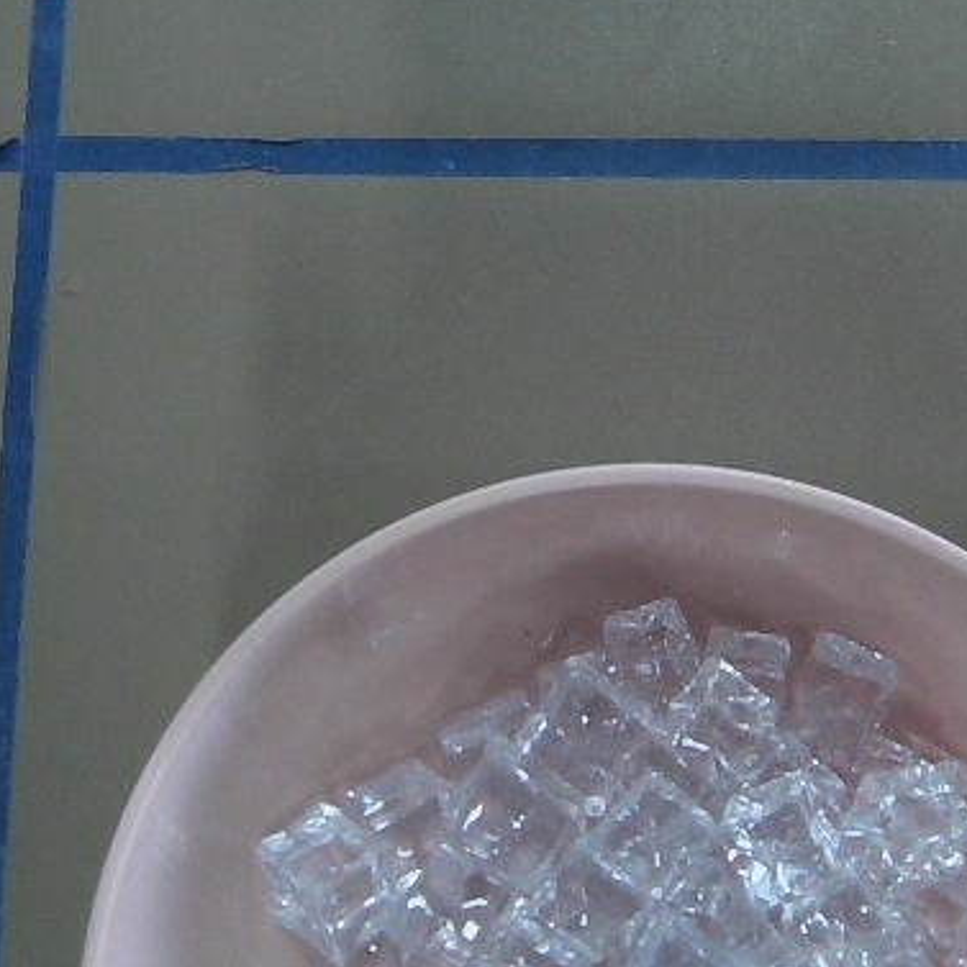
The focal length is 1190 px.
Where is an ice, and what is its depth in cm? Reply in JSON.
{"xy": [845, 691], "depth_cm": 26.3}
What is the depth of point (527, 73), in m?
0.315
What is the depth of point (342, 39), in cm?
32.1
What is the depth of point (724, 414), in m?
0.305
